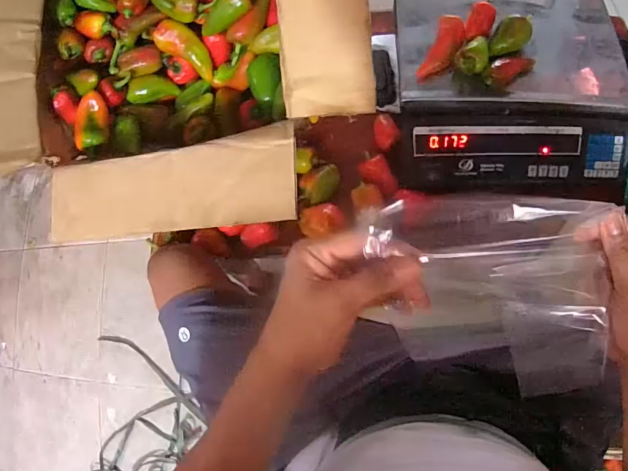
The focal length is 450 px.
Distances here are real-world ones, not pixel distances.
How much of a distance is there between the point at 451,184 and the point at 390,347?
267mm

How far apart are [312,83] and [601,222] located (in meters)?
0.272

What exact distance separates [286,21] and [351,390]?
37.3 centimetres

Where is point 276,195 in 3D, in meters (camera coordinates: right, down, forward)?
(-0.034, -0.035, 0.400)

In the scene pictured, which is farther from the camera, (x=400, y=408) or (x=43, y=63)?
(x=43, y=63)

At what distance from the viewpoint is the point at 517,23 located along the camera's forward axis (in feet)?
1.669

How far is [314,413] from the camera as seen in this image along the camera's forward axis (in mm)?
461

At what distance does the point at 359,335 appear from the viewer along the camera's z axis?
44.3 cm

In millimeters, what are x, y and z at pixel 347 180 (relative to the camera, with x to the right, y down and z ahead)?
(47, -77, 625)

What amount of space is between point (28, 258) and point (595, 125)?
5.321ft

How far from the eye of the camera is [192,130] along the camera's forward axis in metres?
0.481

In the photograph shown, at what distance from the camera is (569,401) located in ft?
1.306

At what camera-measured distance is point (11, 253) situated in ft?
4.463

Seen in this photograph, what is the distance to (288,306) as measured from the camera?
1.008 ft

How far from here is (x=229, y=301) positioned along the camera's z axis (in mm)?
555

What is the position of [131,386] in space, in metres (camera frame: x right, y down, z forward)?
(-0.504, 0.407, 1.108)

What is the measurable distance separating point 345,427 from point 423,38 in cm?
51.2

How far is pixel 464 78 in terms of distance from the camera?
0.541 meters

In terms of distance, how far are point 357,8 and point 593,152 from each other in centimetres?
40.9
